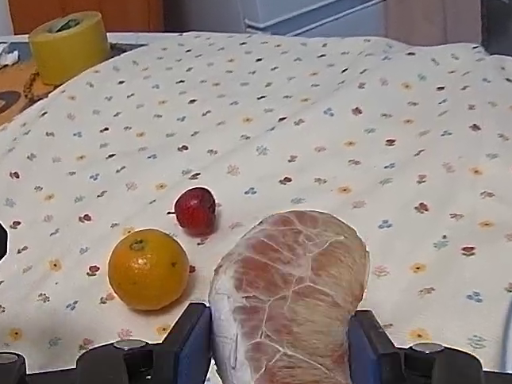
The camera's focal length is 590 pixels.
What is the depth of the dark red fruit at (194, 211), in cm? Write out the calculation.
Physical span ≈ 2.6 cm
Endpoints: (194, 188), (194, 236)
Apparent span = 236 - 188 = 48 px
Depth = focal length * physical span / apparent span = 590 * 2.6 / 48 = 32.0 cm
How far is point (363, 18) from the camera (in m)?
1.190
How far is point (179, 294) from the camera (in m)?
0.272
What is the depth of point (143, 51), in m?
0.558
